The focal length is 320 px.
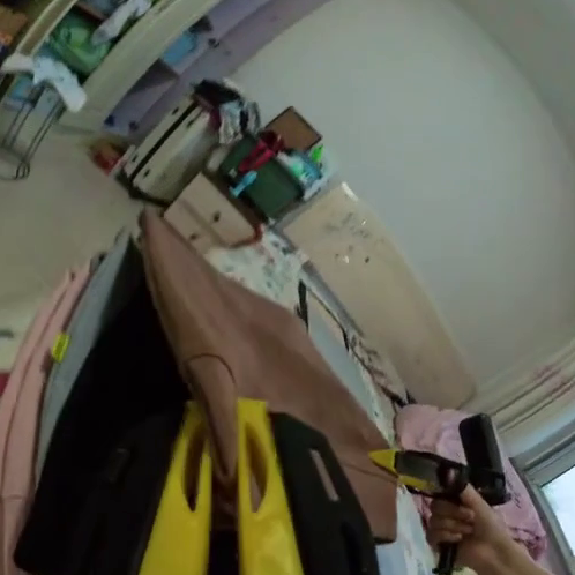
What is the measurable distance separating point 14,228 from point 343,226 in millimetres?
1788

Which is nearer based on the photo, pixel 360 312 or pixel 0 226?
pixel 0 226

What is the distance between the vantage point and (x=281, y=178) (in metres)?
1.874

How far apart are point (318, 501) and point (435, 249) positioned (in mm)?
2344

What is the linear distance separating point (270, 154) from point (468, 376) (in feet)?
6.683

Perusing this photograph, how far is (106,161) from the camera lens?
1.818 meters

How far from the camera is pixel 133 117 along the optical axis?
2.166 metres

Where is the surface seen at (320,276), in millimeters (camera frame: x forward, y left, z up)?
(2130, -211, 74)

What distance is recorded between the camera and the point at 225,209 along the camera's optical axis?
5.611 ft

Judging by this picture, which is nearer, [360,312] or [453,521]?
[453,521]

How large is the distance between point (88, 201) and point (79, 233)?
32.4 centimetres

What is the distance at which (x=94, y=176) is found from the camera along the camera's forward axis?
5.503 feet

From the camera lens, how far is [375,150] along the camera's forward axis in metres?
2.100

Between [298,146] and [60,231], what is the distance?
4.858 ft

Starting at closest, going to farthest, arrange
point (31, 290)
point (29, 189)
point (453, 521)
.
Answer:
point (453, 521) → point (31, 290) → point (29, 189)

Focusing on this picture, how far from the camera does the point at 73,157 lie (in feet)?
5.378

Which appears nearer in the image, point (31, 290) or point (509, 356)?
point (31, 290)

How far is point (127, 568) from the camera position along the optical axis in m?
0.043

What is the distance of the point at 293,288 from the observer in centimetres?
148.6

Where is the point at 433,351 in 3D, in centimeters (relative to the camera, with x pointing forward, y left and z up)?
(223.4, -106.1, -39.7)

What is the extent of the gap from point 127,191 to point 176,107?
1.922 feet

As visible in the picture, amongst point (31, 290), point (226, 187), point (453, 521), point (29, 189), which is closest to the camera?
point (453, 521)

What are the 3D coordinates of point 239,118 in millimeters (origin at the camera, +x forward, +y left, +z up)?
(1855, 234, 1017)
